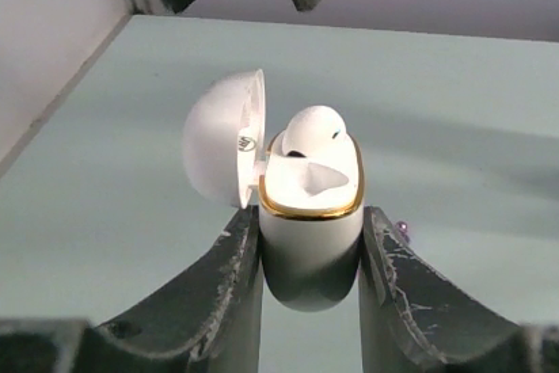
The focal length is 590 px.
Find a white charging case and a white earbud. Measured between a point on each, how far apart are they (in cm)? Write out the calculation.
White charging case: pixel (308, 189), depth ≈ 12.3 cm
White earbud: pixel (316, 128), depth ≈ 13.8 cm
Offset in the image plane ≈ 1.3 cm
Depth offset = 13.8 - 12.3 = 1.5 cm
Straight-line distance = √(offset in the image plane² + depth offset²) = √(1.3² + 1.5²) = 2.0 cm
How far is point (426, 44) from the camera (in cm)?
78.9
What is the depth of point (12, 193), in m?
0.642
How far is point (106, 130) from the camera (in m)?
0.707
